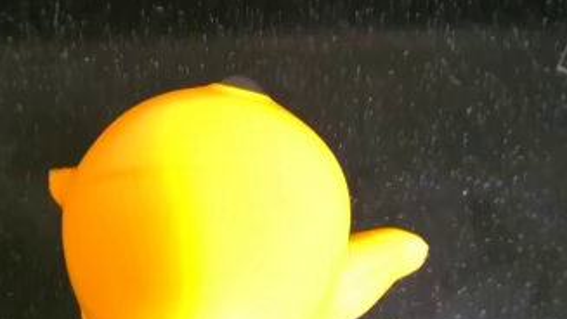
Compute the depth of the spot seen at (207, 264) in camera coordinates.
Answer:
71 mm
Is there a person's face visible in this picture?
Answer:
No, there is no person's face in view.
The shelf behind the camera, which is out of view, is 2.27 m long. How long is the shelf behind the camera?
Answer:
The shelf behind the camera is 2.27 m long.
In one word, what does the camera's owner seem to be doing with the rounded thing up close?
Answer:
Unclear
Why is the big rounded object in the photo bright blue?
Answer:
It isn't blue; the rounded object is yellow-orange.
